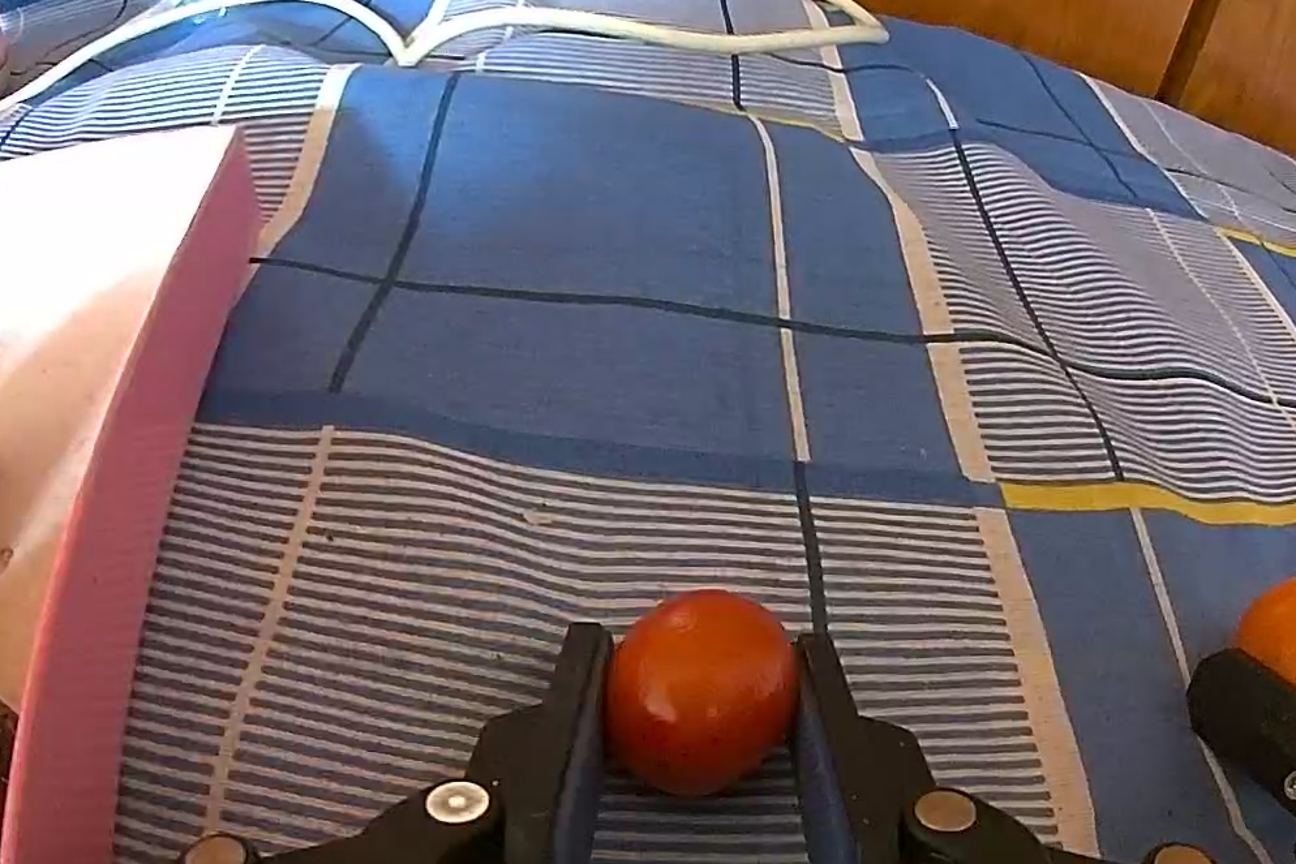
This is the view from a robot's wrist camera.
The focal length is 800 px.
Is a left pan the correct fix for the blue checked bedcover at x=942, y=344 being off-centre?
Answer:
no
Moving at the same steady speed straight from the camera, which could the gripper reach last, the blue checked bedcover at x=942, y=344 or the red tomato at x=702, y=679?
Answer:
the blue checked bedcover
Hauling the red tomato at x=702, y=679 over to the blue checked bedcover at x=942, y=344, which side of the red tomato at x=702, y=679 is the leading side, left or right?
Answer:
right
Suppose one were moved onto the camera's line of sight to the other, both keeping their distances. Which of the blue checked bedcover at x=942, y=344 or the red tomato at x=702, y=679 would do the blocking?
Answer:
the red tomato
